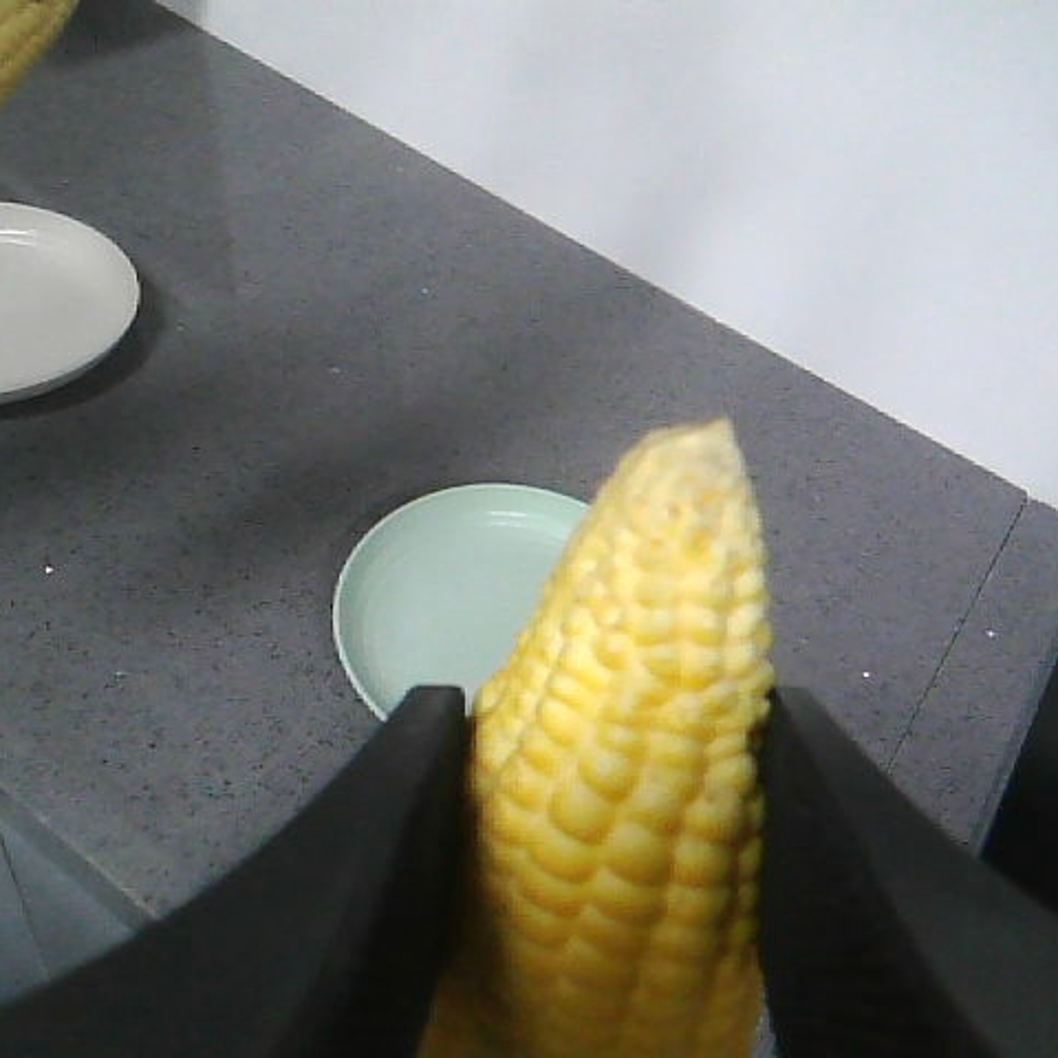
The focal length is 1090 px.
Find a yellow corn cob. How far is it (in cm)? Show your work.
Pixel: (607, 920)
Endpoints: (476, 736), (754, 745)
Size in the image = sqrt((754 - 476)**2 + (745 - 736)**2) = 278 px
True size ~ 2.9 cm
Depth = focal length * true size / size in the image = 1090 * 2.9 / 278 = 11.4 cm
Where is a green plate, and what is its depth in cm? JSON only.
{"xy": [441, 583], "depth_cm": 62.6}
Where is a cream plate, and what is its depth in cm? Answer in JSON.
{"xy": [25, 296], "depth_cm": 71.3}
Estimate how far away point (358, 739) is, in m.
0.554
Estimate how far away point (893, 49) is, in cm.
70.8
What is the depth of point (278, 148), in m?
0.912
